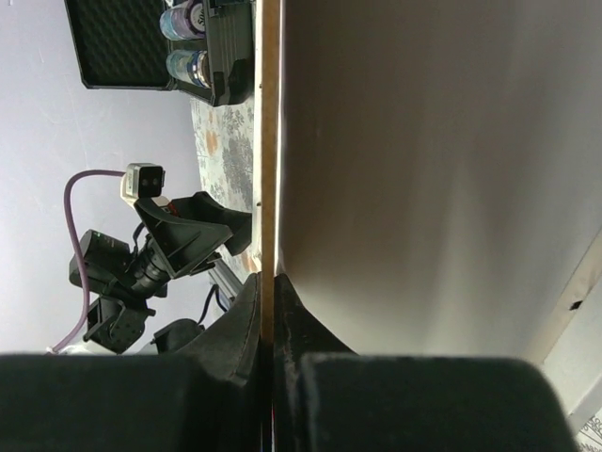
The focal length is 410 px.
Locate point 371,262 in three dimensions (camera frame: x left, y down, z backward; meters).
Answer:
(-0.048, 0.025, -0.284)

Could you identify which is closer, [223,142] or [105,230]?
[223,142]

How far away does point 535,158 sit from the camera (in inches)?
6.97

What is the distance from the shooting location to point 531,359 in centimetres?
20.0

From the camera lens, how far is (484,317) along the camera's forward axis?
0.218 metres

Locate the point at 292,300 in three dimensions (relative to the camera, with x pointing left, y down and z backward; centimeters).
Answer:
(0.3, 2.0, -11.0)

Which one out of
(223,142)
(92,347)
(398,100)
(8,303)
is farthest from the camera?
(8,303)

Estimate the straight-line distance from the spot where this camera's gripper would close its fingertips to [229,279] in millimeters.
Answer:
639

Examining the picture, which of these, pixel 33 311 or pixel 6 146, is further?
pixel 33 311

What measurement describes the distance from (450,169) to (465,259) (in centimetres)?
4.8

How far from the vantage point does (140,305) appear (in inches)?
20.77

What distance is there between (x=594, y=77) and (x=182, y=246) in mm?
380

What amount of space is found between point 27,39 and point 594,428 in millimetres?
894

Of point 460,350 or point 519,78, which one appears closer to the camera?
point 519,78

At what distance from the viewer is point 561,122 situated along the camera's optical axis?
0.165 meters

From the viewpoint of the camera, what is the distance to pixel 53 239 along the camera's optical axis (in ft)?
2.577

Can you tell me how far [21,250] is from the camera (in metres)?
0.764

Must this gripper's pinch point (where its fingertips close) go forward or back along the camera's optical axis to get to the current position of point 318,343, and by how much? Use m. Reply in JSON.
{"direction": "back", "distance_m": 0.066}

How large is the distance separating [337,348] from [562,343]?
0.495 feet

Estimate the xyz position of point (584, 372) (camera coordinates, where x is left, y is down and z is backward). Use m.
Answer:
(-0.119, 0.062, -0.178)

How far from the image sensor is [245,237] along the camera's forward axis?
1.694ft

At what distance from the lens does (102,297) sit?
49.9 centimetres

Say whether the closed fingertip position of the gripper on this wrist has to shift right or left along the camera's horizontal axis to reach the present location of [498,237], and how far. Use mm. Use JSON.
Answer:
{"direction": "right", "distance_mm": 106}

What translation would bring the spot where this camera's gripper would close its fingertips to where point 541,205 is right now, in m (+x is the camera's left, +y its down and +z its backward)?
(-0.114, -0.029, -0.031)

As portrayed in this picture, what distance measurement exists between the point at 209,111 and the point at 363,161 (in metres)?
0.466

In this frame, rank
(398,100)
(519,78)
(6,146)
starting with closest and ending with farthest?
(519,78), (398,100), (6,146)

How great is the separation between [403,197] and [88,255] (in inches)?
15.35
